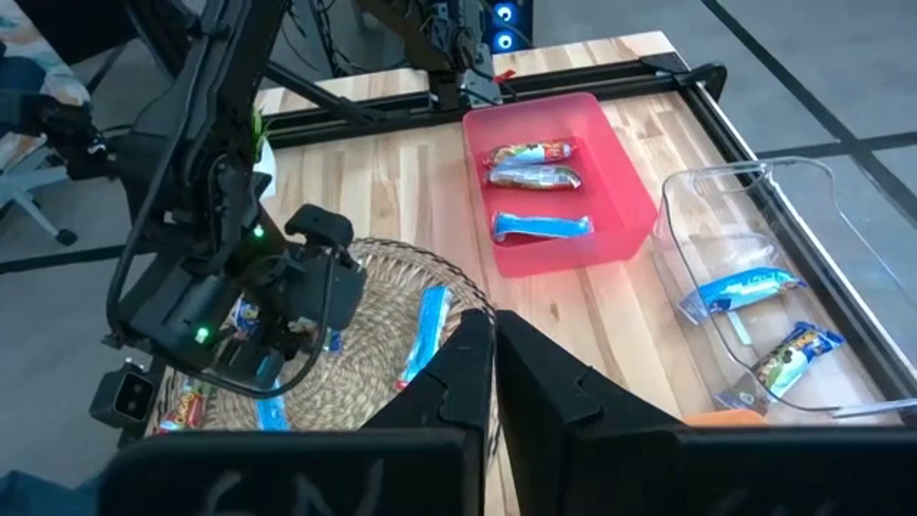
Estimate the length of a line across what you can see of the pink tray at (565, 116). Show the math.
True size ≈ 19.4 cm
Edges: (483, 196), (634, 170)
Size in the image = √((634 - 483)² + (196 - 170)²) = 153 px
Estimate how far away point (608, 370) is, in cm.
46.6
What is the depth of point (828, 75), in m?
2.080
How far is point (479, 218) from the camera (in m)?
0.614
